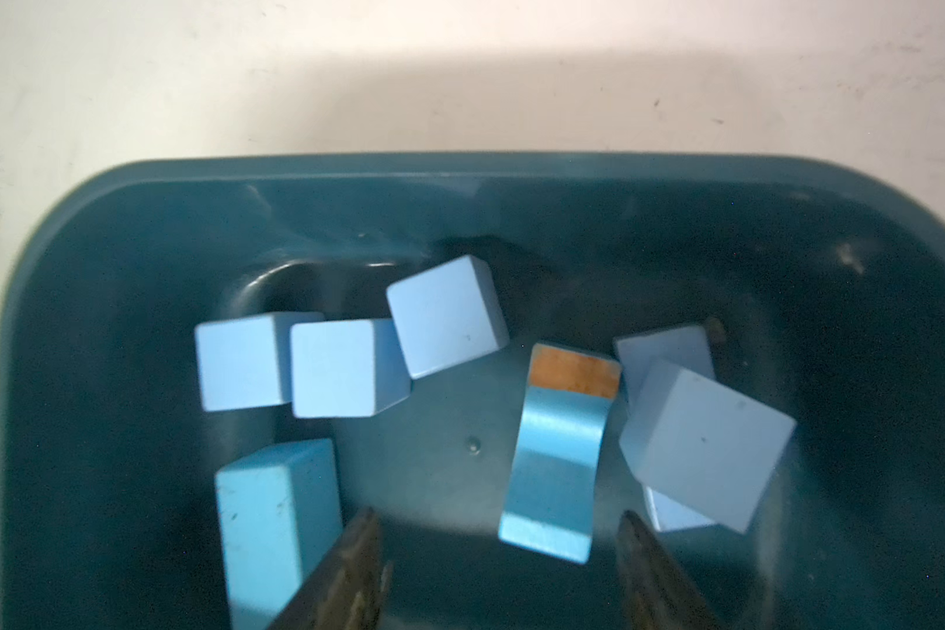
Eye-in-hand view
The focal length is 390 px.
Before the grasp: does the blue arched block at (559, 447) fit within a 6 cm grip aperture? Yes.
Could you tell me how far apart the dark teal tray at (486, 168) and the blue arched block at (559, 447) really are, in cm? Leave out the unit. 8.4
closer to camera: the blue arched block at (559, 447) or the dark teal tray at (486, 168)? dark teal tray
